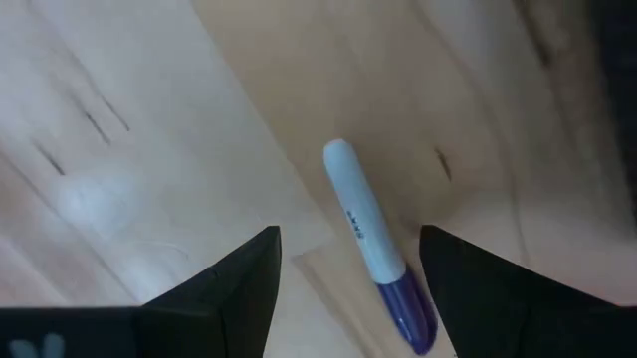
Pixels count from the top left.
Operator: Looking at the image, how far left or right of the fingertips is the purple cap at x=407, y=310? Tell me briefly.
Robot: Measured sideways from the fingers, the position of the purple cap at x=407, y=310 is 2.1cm right.
